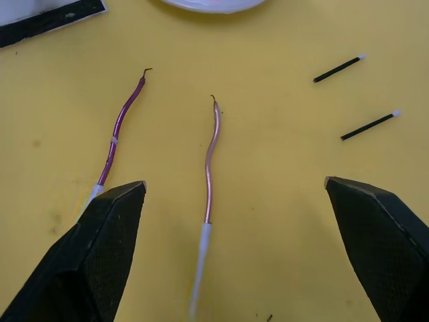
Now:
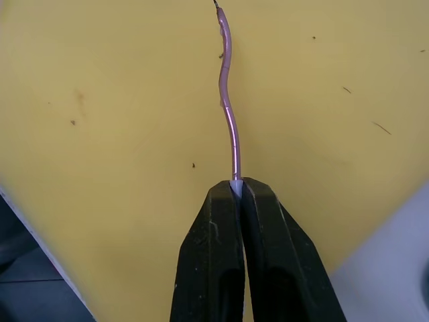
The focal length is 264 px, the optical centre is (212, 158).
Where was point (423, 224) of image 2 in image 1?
out of view
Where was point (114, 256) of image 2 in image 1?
out of view
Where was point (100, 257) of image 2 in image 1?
out of view
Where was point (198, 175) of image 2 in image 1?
out of view
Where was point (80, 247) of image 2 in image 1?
out of view
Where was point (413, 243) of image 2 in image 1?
out of view
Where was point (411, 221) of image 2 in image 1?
out of view
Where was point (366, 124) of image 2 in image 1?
out of view
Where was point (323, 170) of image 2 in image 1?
out of view
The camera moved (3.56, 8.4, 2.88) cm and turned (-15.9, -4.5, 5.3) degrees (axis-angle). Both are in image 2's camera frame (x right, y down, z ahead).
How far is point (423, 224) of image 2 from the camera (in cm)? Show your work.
Match in image 1: out of view, so can't triangulate
Estimated depth: about 12.1 cm
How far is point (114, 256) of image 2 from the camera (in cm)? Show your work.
Match in image 1: out of view, so can't triangulate
Estimated depth: about 10.7 cm
